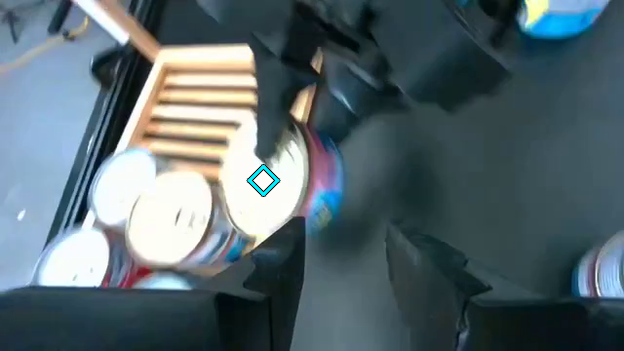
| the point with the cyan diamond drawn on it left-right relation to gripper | left |
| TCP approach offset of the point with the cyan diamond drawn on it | 9.3 cm |
